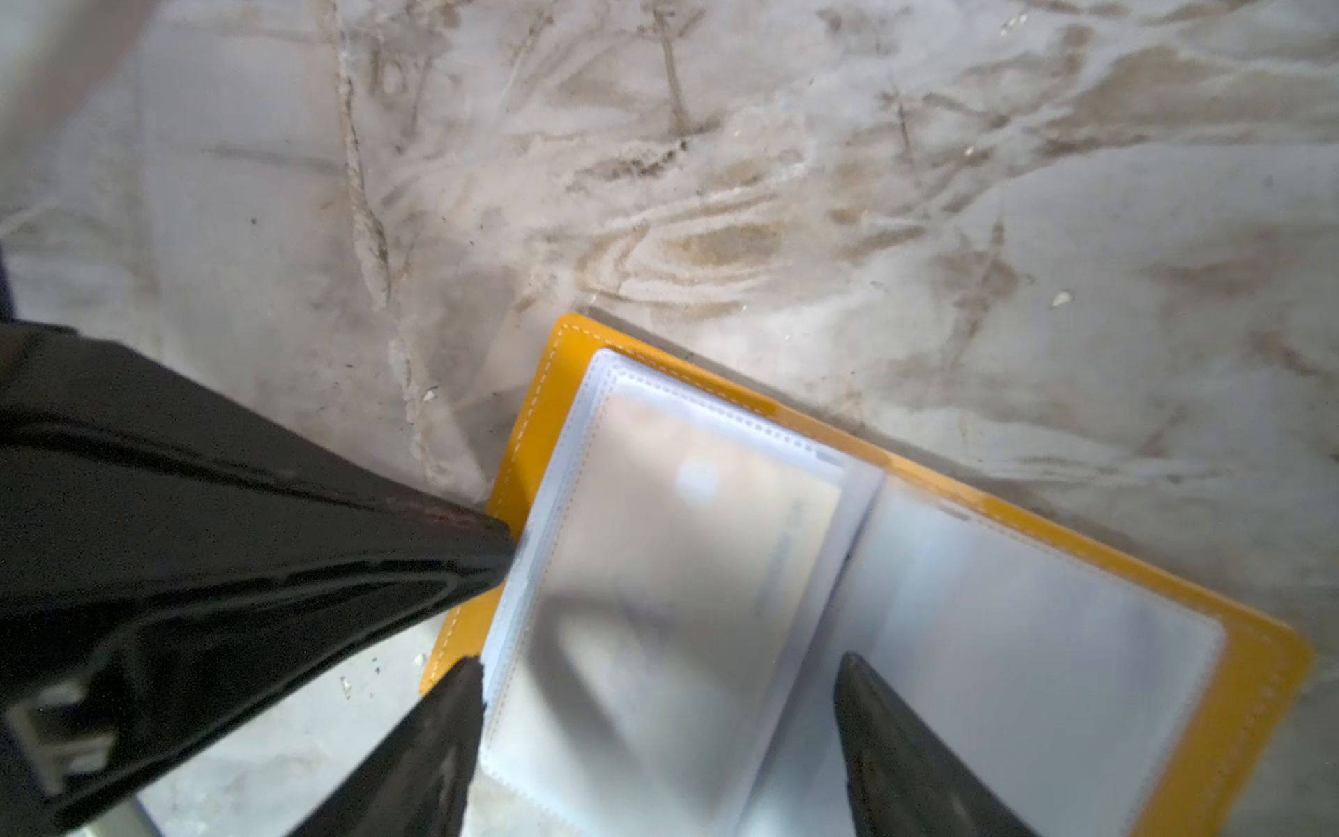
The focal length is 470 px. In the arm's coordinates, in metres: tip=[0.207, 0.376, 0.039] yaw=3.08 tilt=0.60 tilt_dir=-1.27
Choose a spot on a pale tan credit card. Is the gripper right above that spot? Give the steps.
Pale tan credit card: pixel (689, 536)
Spot straight below the gripper: (665, 660)
Offset right in the picture ≈ 0.005 m
Offset up in the picture ≈ 0.026 m
Picture right, in the arm's axes = (cos(yaw), sin(yaw)) = (cos(3.08), sin(3.08)) = (-0.998, 0.062)
Picture up, in the arm's axes = (-sin(yaw), cos(yaw)) = (-0.062, -0.998)
Move = offset right × picture right + offset up × picture up = 0.005 × (-0.998, 0.062) + 0.026 × (-0.062, -0.998) = (-0.007, -0.026) m
Goal = tip + move = (0.207, 0.376) + (-0.007, -0.026) = (0.200, 0.350) m
Distance to move = √((-0.007)² + (-0.026)²) = 0.027 m
Lined up (within 0.02 m)? 0.027 ≥ 0.02, so no
